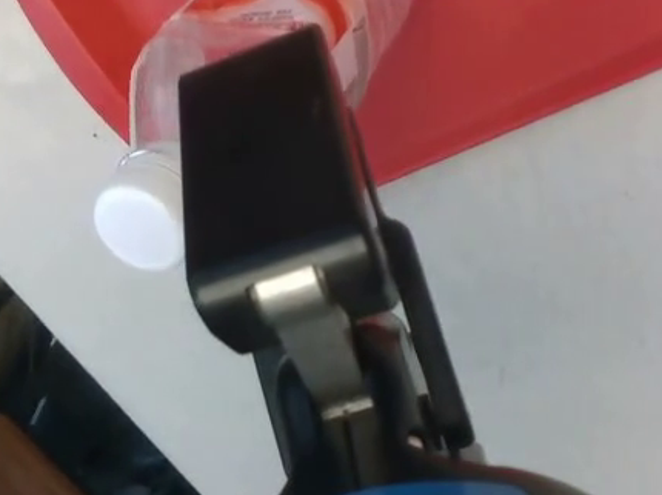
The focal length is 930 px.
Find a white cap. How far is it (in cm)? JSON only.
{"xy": [139, 209], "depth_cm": 26.3}
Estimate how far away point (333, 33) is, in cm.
30.6
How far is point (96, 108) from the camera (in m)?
0.51
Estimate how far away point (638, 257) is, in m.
0.48
